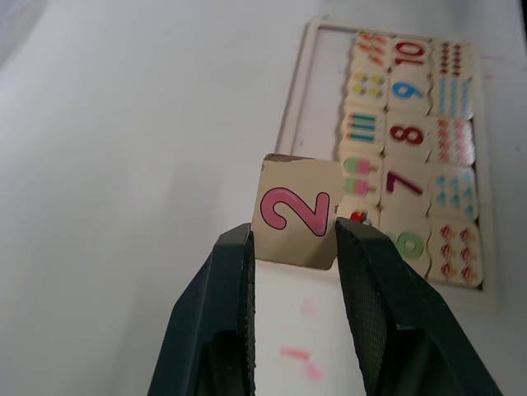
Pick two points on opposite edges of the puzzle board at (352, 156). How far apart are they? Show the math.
Actual size ~ 13.3 cm
Edges: (277, 145), (488, 178)
Size in the image = sqrt((488 - 277)**2 + (178 - 145)**2) = 214 px
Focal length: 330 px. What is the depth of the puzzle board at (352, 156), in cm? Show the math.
Distance = focal length * actual size / size in the image = 330 * 13.3 / 214 = 20.5 cm
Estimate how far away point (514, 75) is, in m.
0.232
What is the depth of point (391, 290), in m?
0.065
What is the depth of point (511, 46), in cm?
24.3
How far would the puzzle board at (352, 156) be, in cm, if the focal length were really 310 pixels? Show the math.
Distance = focal length * actual size / size in the image = 310 * 13.3 / 214 = 19.3 cm
